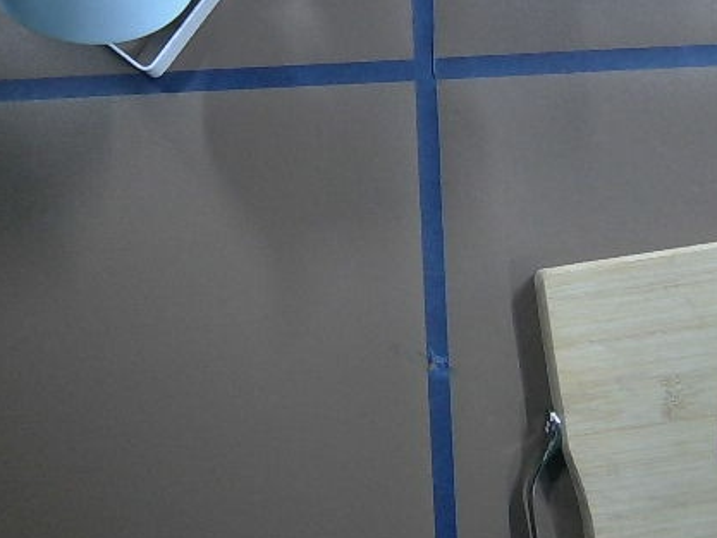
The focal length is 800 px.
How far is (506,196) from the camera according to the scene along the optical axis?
36.1 centimetres

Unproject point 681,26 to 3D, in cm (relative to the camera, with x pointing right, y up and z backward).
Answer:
(14.7, 11.0, -36.0)

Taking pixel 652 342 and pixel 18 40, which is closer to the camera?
pixel 652 342

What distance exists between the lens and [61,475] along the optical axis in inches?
14.37

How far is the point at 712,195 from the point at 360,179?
160mm

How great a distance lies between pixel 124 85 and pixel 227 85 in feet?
0.154

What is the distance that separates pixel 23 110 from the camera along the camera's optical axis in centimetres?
36.9

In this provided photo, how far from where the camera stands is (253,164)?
365 millimetres

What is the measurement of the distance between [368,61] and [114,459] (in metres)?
0.215

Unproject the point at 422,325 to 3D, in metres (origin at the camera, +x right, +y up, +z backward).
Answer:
(0.029, -0.026, -0.361)

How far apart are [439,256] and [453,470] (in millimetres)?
97

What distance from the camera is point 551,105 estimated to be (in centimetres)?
36.1

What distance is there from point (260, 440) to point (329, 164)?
0.425 ft

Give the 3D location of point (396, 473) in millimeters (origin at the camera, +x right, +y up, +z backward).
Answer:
(17, -93, -361)

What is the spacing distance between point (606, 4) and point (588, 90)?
0.040m

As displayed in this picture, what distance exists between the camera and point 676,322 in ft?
1.133

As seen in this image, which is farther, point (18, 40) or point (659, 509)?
point (18, 40)

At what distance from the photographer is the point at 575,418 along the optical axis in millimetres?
346

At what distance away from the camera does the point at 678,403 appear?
34.5 cm

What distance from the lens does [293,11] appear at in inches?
14.42
